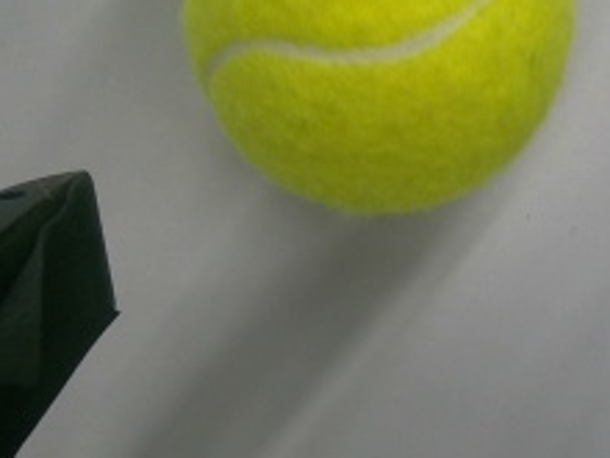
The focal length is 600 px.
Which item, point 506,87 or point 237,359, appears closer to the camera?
point 506,87

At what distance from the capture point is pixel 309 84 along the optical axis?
0.272 ft

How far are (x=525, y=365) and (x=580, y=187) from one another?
4.9 cm

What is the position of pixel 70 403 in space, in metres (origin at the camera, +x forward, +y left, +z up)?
(0.149, 0.054, -0.041)

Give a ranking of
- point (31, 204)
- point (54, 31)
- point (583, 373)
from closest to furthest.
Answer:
point (31, 204) → point (54, 31) → point (583, 373)

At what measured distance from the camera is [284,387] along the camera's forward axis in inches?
5.95

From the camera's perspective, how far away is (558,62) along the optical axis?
91 millimetres

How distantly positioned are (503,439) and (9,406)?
0.128 metres

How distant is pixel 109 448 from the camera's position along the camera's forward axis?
0.151 meters

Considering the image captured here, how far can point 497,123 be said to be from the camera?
0.087 meters

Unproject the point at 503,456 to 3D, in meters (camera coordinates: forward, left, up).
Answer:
(0.158, -0.054, -0.062)

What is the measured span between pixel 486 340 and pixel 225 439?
7.1 cm

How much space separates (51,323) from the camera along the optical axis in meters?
0.078

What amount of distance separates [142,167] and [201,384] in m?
0.053

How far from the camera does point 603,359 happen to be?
0.510 feet

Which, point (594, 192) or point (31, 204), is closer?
point (31, 204)

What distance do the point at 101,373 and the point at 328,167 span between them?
0.087 m

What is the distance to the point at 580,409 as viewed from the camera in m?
0.157

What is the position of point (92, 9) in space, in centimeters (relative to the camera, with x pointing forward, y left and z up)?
(13.5, 4.5, 4.7)

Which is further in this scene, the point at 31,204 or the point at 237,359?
the point at 237,359

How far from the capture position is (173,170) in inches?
5.57

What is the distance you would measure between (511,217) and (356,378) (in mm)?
57

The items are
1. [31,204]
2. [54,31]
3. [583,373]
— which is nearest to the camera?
[31,204]
